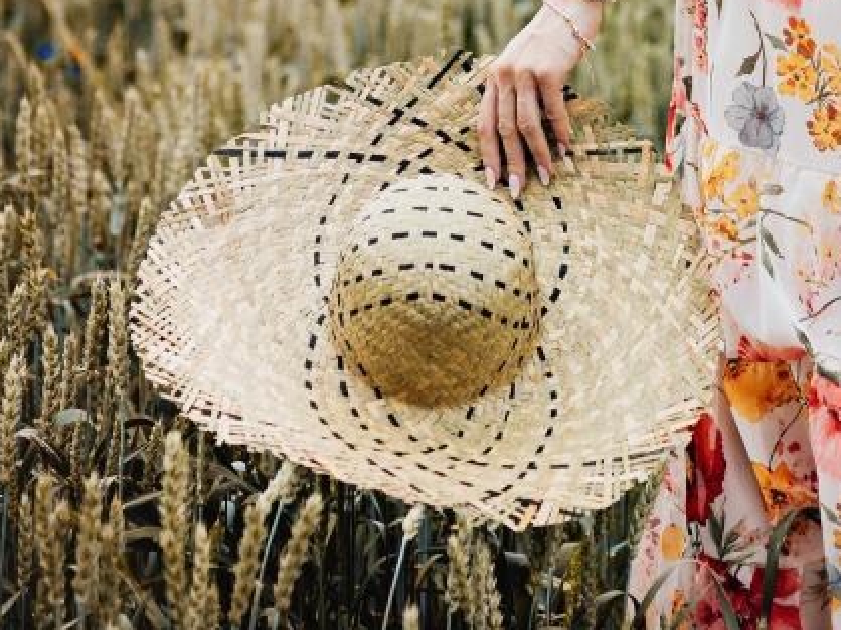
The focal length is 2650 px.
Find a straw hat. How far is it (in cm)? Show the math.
Pixel: (433, 302)
Edges: (147, 250), (715, 355)
Apparent size = sqrt((715 - 147)**2 + (355 - 250)**2) = 578 px
True size ~ 46.0 cm
Depth = focal length * true size / apparent size = 2650 * 46.0 / 578 = 210.9 cm
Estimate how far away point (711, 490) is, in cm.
213.0
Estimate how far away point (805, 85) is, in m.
2.008
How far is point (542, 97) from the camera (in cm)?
209.0
